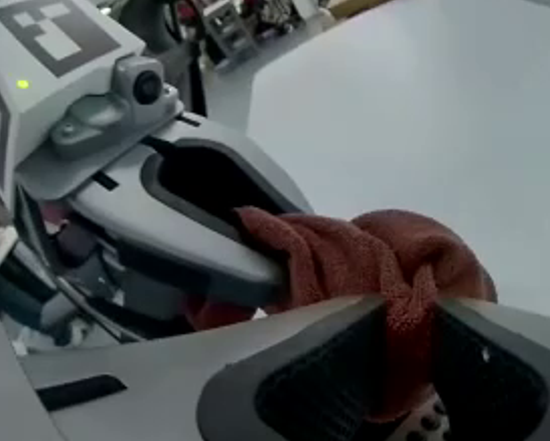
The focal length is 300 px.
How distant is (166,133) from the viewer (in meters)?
0.17

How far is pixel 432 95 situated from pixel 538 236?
24.9 centimetres

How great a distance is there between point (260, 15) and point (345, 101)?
393.2 centimetres

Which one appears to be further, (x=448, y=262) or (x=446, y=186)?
(x=446, y=186)

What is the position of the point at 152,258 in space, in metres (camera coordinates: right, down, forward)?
(-0.048, 0.016, 0.129)

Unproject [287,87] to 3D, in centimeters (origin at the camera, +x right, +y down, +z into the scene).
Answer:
(1.2, -27.4, 61.5)

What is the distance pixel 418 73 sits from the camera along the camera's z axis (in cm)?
38.9

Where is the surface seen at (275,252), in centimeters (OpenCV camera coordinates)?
(0.0, 1.4, 13.8)

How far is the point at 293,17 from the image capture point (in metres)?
3.50

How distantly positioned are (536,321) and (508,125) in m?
0.27

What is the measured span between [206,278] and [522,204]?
24.3cm

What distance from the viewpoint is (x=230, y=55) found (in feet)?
12.61

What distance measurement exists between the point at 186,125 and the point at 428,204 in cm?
21.7

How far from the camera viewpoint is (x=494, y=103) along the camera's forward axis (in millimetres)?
269

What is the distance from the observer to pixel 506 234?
0.20 m

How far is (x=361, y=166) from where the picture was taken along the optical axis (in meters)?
0.35

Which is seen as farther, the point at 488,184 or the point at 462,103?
the point at 462,103

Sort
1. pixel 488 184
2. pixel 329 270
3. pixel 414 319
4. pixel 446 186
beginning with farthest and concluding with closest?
pixel 446 186
pixel 488 184
pixel 329 270
pixel 414 319

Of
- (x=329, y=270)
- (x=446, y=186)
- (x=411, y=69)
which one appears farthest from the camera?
(x=411, y=69)

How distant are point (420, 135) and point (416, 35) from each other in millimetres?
305

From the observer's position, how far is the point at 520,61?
0.895 ft

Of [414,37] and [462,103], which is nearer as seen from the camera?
[462,103]

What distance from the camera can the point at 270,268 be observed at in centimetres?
13.4
